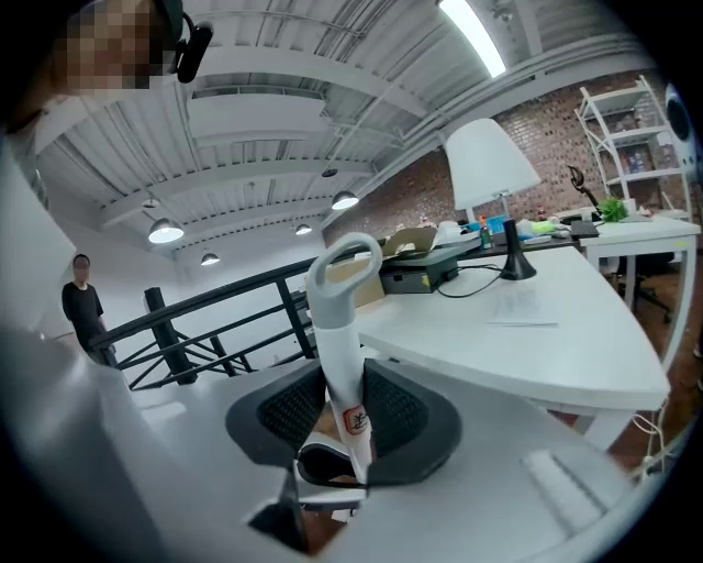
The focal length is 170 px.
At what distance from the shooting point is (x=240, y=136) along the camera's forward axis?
1.385m

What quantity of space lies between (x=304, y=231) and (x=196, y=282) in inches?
162.37

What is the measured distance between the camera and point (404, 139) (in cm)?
228.4

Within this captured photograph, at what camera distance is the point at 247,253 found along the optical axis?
213.39 inches

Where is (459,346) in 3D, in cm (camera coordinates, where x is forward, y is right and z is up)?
(19.2, 15.4, -9.5)

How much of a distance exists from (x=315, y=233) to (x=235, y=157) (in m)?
4.883

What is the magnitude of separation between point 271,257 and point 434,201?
5.492 m

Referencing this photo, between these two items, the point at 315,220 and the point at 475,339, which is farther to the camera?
the point at 315,220

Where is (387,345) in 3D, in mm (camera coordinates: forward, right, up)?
(271, 69, -119)

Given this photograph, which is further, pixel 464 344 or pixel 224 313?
pixel 224 313

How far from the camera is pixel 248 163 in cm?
224.6

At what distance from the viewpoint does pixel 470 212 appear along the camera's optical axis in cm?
223.5

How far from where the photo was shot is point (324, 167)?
115.85 inches

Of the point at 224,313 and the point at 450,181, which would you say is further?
the point at 224,313

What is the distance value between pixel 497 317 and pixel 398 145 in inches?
136.83

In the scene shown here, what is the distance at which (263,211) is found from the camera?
4.118 metres

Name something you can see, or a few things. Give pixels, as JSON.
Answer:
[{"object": "white handle", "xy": [337, 334]}]

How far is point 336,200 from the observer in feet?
9.527
